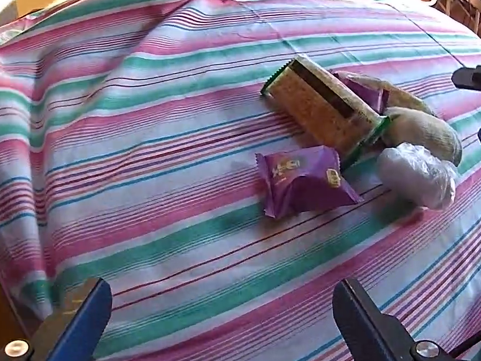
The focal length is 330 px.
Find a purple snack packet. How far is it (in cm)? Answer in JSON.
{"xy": [303, 179], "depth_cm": 20.0}
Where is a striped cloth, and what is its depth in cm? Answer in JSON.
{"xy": [112, 121], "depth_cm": 24.9}
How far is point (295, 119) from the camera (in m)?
0.27
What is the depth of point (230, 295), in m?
0.18
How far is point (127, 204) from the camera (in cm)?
20.8
